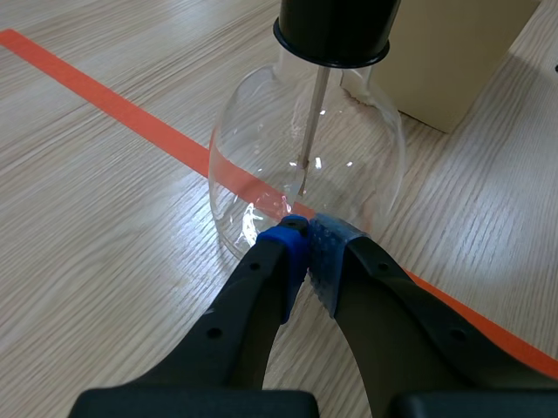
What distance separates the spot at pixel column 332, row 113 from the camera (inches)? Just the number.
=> 4.8
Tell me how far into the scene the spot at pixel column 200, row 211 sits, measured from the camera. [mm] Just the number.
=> 208
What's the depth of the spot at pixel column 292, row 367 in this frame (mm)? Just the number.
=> 163
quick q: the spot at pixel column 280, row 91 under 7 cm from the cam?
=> no
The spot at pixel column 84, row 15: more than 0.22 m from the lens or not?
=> yes
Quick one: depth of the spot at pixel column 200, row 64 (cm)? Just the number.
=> 29.2
